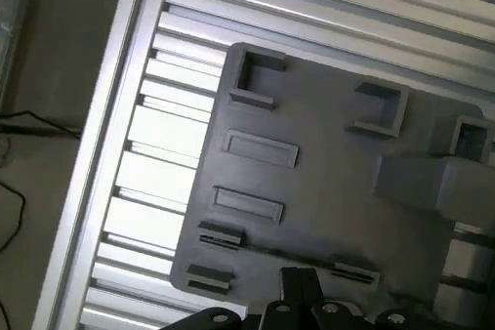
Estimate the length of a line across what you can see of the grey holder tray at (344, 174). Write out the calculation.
Physical size ~ 21.5 cm
Edge pixels: (199, 163), (452, 228)
Size in pixels = sqrt((452 - 199)**2 + (228 - 163)**2) = 261 px
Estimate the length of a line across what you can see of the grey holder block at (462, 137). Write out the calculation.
Physical size ~ 4.4 cm
Edge pixels: (431, 132), (492, 142)
Size in pixels = sqrt((492 - 431)**2 + (142 - 132)**2) = 62 px
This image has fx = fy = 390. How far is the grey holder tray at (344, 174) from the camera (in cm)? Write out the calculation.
Distance = focal length * physical size / size in pixels = 390 * 21.5 / 261 = 32.1 cm
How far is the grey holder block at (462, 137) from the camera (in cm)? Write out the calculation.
Distance = focal length * physical size / size in pixels = 390 * 4.4 / 62 = 27.7 cm
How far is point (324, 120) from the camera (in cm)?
31.2
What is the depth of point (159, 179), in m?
0.32
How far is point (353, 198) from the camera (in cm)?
31.2
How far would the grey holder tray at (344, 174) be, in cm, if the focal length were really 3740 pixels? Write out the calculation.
Distance = focal length * physical size / size in pixels = 3740 * 21.5 / 261 = 308.1 cm
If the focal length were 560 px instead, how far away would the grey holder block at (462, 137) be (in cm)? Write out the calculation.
Distance = focal length * physical size / size in pixels = 560 * 4.4 / 62 = 39.7 cm
